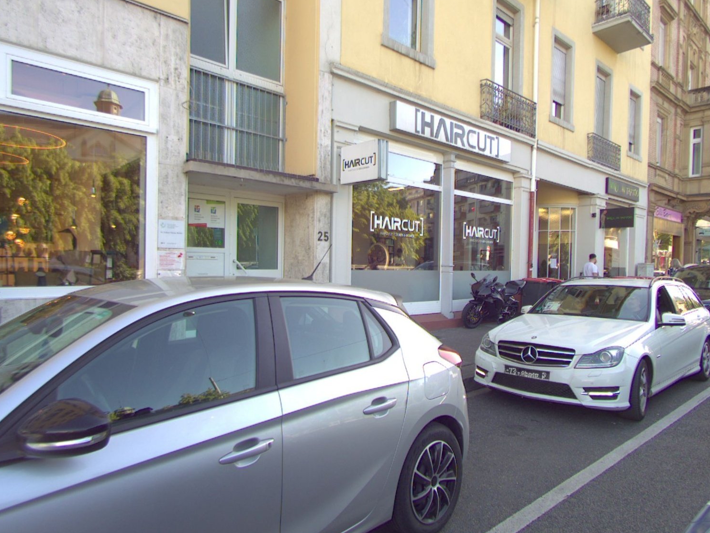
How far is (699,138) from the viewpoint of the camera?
21.5 metres

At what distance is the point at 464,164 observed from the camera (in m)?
10.7

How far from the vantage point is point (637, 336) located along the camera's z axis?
504 centimetres

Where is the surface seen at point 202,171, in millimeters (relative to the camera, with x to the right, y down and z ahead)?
(-2050, -1226, 6315)

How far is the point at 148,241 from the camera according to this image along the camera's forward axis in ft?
19.4

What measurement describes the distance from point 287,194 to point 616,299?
562cm

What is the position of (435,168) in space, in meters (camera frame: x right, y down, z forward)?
(1.70, -2.00, 10.18)

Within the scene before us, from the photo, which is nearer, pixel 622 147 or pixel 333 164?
pixel 333 164

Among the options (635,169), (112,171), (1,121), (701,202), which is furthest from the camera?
(701,202)

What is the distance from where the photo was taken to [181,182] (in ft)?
20.1

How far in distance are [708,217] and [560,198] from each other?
14.2m

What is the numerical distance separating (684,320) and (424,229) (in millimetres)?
4866

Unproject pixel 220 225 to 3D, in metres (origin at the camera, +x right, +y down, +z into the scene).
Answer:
(-2.14, -0.62, 7.43)

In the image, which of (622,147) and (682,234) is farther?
(682,234)

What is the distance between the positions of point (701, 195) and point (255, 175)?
72.3 feet

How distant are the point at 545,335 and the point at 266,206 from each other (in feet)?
17.9

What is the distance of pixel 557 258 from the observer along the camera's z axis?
1564 cm

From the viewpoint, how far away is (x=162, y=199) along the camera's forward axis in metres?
5.98

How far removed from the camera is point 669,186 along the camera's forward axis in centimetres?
1946

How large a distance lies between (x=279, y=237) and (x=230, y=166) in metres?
2.01

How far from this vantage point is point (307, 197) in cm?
786

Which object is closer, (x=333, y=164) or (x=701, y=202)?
(x=333, y=164)

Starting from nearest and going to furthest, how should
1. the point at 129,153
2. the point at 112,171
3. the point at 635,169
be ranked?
the point at 129,153 < the point at 112,171 < the point at 635,169
